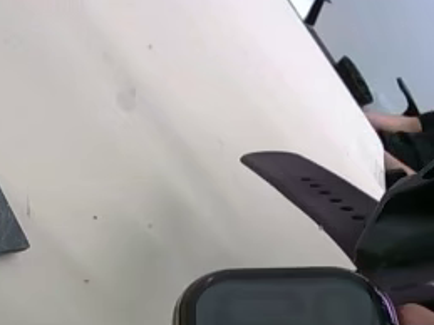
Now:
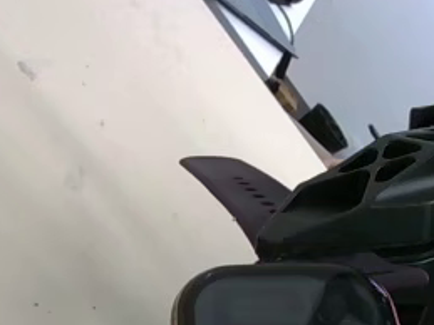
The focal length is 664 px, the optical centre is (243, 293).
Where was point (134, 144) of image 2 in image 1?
[181, 71]
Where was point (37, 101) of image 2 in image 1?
[88, 18]
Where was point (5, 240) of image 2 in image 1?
[64, 152]
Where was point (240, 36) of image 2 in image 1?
out of view
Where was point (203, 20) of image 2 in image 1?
out of view
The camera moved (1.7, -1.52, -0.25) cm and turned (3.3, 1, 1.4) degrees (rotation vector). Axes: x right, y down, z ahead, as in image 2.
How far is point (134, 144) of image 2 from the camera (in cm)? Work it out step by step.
Same point in image 1: (181, 71)
Lens distortion: small
With the camera's turn undone = (181, 71) rotated by (-3.3, -1, -1.4) degrees = (166, 114)
Shift in x = 166 - 134 = 32 px
Pixels from centre = 166 - 243 = -77 px
Depth = (focal length * move right - pixels from centre * move ahead) / shift = (664 * 1.7 - (-77) * (-0.25)) / 32 = (1128.8 - 19.25) / 32 = 1109.55 / 32 = 34.7 cm
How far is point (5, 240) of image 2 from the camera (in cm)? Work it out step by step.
Same point in image 1: (64, 152)
Lens distortion: small
With the camera's turn undone = (64, 152) rotated by (-3.3, -1, -1.4) degrees = (51, 195)
Shift in x = 51 - 5 = 46 px
Pixels from centre = 51 - 243 = -192 px
Depth = (focal length * move right - pixels from centre * move ahead) / shift = (664 * 1.7 - (-192) * (-0.25)) / 46 = (1128.8 - 48) / 46 = 1080.8 / 46 = 23.5 cm
